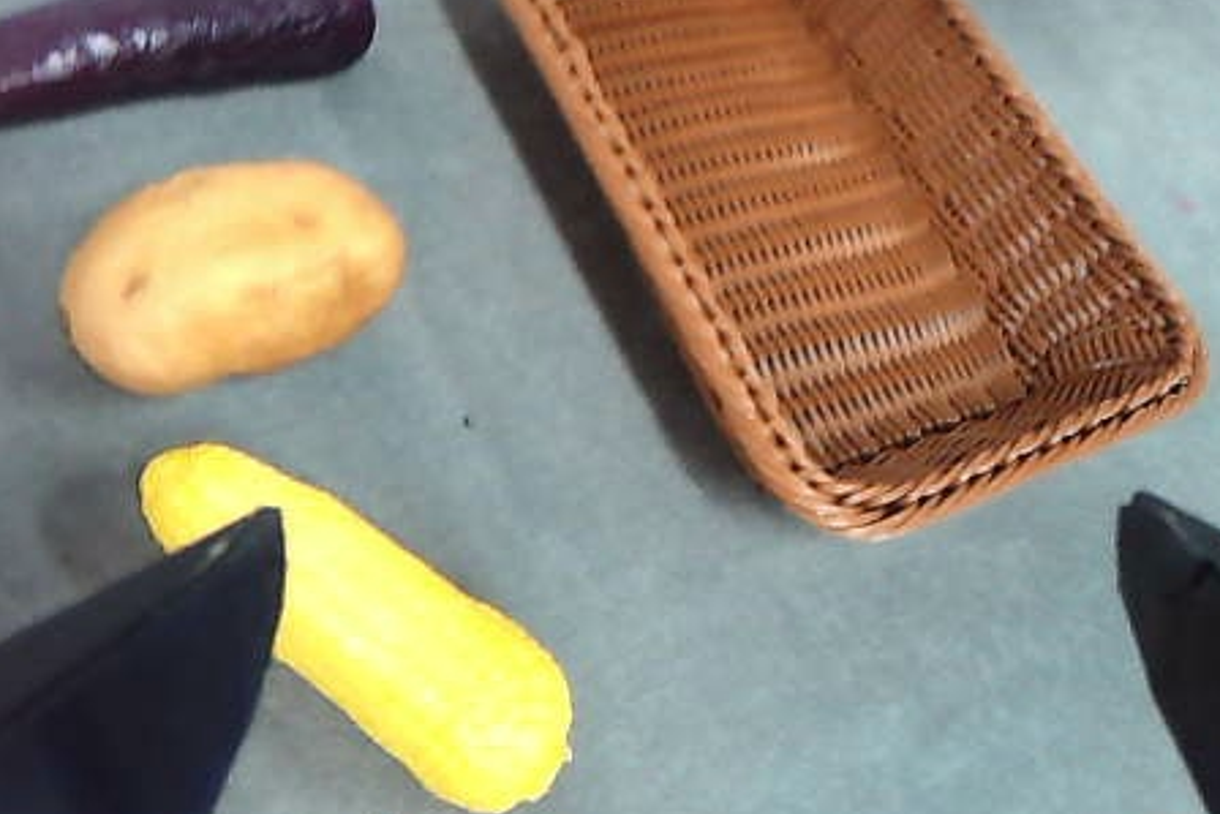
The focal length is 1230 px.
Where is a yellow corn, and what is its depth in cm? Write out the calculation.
Pixel: (434, 671)
Opposite edges: (177, 447), (554, 778)
Size in pixels = √((554 - 177)² + (778 - 447)²) = 502 px
Physical size ≈ 13.2 cm
Distance = focal length × physical size / size in pixels = 1230 × 13.2 / 502 = 32.3 cm
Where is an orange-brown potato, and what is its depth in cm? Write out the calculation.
Pixel: (241, 268)
Opposite edges: (207, 168), (256, 372)
Size in pixels = √((256 - 207)² + (372 - 168)²) = 210 px
Physical size ≈ 6.0 cm
Distance = focal length × physical size / size in pixels = 1230 × 6.0 / 210 = 35.1 cm
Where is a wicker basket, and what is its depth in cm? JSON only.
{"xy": [913, 303], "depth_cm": 48.7}
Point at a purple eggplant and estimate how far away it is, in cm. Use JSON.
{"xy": [265, 17], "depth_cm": 41.6}
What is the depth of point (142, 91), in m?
0.405
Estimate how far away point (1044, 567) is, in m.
0.450
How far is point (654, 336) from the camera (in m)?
0.443
